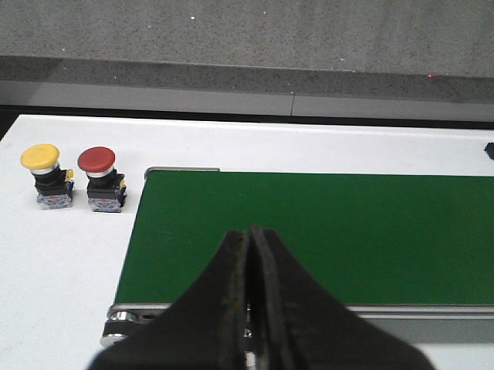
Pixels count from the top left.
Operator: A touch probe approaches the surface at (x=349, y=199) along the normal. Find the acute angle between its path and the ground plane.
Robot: approximately 90 deg
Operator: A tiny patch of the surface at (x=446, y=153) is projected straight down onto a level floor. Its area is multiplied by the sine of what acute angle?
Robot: approximately 90 deg
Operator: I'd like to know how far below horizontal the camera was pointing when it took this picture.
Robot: approximately 46 deg
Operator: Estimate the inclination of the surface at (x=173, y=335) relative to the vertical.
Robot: approximately 48 deg
